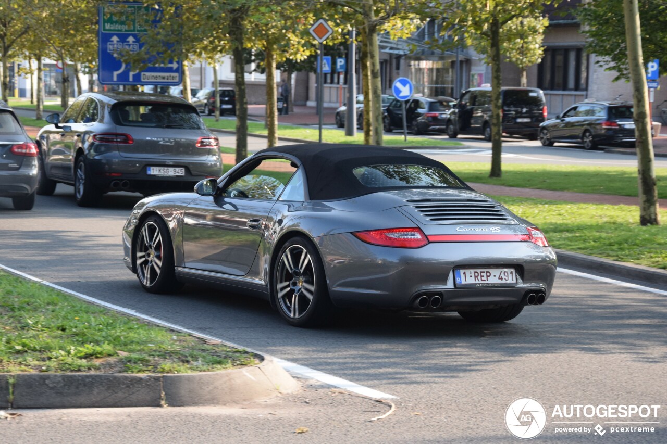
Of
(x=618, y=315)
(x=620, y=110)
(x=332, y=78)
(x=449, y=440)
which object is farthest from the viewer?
(x=332, y=78)

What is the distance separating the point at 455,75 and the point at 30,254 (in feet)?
169

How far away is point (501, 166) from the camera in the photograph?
83.5ft

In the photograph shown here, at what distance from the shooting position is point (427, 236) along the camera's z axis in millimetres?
7270

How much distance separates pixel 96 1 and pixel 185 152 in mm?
10880

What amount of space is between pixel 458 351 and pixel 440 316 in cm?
143

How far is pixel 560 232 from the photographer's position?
13.4 m

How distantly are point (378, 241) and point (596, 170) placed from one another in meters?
18.5

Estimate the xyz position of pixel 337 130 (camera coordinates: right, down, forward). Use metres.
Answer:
(0.16, -3.73, 44.25)

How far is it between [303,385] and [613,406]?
5.54ft

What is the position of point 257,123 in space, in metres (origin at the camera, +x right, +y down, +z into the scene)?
(-3.40, -4.39, 48.47)

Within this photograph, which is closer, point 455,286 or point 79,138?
point 455,286

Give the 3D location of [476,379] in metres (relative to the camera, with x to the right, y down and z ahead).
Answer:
(0.83, 0.92, 6.36)

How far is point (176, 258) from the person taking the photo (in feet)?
29.9

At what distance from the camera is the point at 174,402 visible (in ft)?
18.1

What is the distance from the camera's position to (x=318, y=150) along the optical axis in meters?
8.39

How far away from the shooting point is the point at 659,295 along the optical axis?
32.2 ft

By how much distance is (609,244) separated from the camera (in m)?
12.3

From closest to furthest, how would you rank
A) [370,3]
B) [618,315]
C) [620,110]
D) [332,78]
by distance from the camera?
[618,315]
[370,3]
[620,110]
[332,78]

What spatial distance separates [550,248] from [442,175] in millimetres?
1051

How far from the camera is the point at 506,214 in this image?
7809 mm

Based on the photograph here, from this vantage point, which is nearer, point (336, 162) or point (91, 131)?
point (336, 162)

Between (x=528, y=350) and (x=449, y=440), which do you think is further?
(x=528, y=350)
